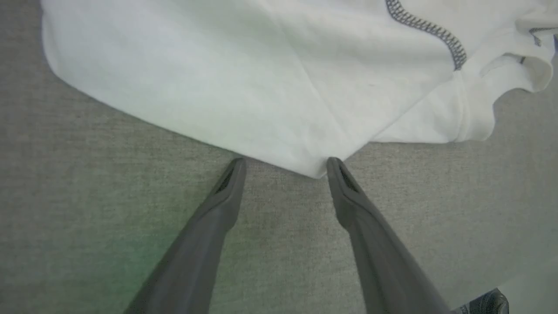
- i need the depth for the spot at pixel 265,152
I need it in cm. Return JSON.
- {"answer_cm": 10.8}
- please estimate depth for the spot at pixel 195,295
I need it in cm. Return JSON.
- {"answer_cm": 5.7}
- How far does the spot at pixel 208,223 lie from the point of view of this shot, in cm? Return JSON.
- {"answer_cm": 7.3}
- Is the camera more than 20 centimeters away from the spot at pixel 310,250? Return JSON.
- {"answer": false}
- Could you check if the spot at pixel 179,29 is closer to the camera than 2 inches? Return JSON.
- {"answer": false}
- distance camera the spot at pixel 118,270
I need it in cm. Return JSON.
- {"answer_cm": 8.6}
